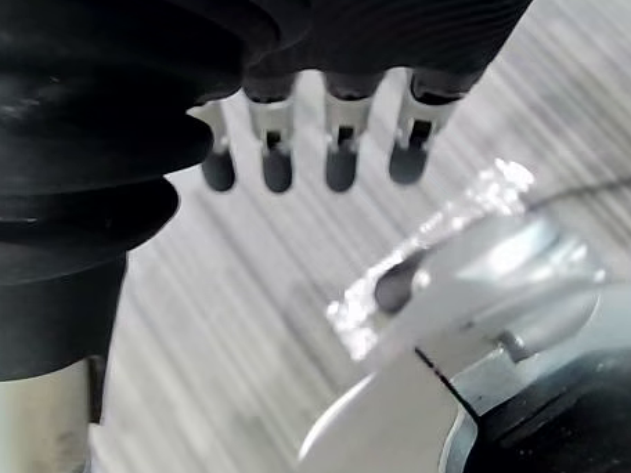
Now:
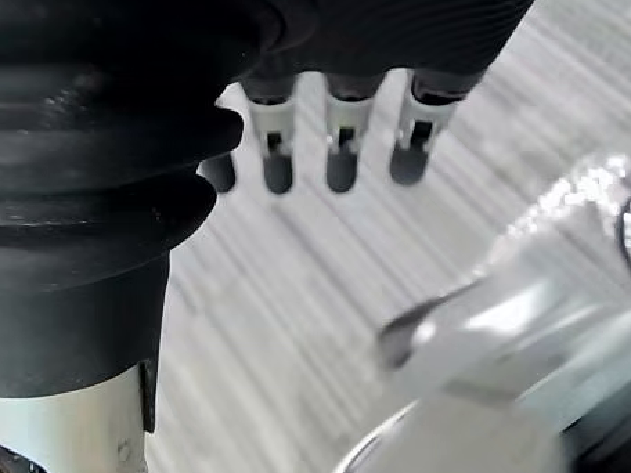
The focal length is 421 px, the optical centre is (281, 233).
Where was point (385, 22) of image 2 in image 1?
on the gripper
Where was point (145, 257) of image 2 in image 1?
on the gripper
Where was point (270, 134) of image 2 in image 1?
on the gripper
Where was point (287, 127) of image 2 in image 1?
on the gripper
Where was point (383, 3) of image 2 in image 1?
on the gripper
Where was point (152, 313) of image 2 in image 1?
on the gripper
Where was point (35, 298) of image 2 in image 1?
on the gripper
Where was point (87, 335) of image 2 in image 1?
on the gripper
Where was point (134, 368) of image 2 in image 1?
on the gripper
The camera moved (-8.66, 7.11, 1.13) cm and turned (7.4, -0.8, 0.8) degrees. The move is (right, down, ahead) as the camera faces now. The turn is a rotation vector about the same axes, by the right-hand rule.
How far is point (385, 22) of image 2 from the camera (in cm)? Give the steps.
Match in image 1: it moves with the camera, so can't triangulate
Estimated depth ≈ 8.8 cm
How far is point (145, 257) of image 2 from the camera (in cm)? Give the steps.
Match in image 1: it moves with the camera, so can't triangulate
Estimated depth ≈ 6.4 cm
